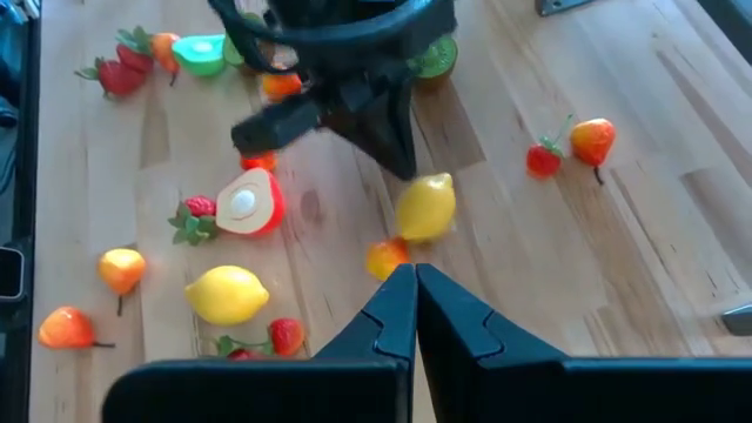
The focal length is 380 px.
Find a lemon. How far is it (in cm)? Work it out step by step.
Location: (228, 294)
Endpoints: (208, 270), (245, 320)
Size in the image = √((245 − 208)² + (320 − 270)²) = 62 px
Physical size ≈ 4.6 cm
Depth = focal length × physical size ÷ size in the image = 380 × 4.6 ÷ 62 = 28.2 cm
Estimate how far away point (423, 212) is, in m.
0.27
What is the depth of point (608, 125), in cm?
29.0
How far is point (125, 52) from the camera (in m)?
0.37
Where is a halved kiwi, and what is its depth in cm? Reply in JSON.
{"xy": [435, 62], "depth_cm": 32.0}
